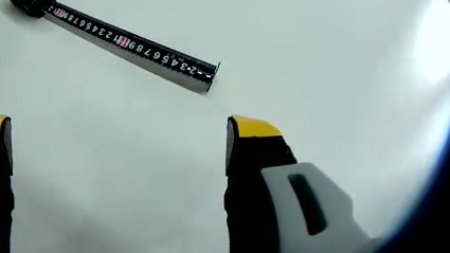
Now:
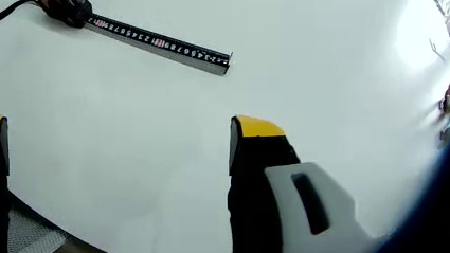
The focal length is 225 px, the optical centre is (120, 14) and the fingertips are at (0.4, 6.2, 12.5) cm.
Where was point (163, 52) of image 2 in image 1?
[128, 55]
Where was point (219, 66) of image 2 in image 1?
[200, 81]
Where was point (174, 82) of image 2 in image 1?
[146, 93]
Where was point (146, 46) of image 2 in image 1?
[108, 44]
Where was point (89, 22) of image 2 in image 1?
[49, 12]
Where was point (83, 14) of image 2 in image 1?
[41, 1]
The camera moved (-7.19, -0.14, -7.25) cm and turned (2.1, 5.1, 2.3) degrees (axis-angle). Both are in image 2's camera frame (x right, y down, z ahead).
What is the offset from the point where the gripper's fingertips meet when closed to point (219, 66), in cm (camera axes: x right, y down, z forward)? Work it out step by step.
In image 1: (200, 81)
Lens distortion: too large to triangulate
Estimated depth ≈ 27.1 cm
Right of the camera ≈ 13.1 cm
Down from the camera ≈ 6.8 cm
Offset = (right, down, depth) − fingertips = (13.1, 6.8, 27.1) − (0.4, 6.2, 12.5) = (12.7, 0.6, 14.6) cm
If I closed now, would that point be between the fingertips? no
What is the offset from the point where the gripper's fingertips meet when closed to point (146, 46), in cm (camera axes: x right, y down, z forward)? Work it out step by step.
In image 1: (108, 44)
Lens distortion: small
Without the rotation = (108, 44) rotated by (-2.1, -5.1, -2.3) degrees = (89, 54)
Disparity in x = 89 − 146 = -57 px
Pixels from centre = 89 − 120 = -31 px
Depth = (focal length × move right − pixels from centre × move ahead) ÷ disparity = (225 × (-7.19) − (-31) × (-7.25)) ÷ (-57) = (-1617.75 − 224.75) ÷ (-57) = -1842.5 ÷ (-57) = 32.3 cm
Right of the camera = (x − centre x) × depth ÷ focal length = (146 − 120) × 32.3 ÷ 225 = 3.7 cm
Down from the camera = (y − centre y) × depth ÷ focal length = (46 − 14) × 32.3 ÷ 225 = 4.6 cm
Offset = (right, down, depth) − fingertips = (3.7, 4.6, 32.3) − (0.4, 6.2, 12.5) = (3.3, -1.6, 19.8) cm
If I closed now, would that point be between the fingertips? no
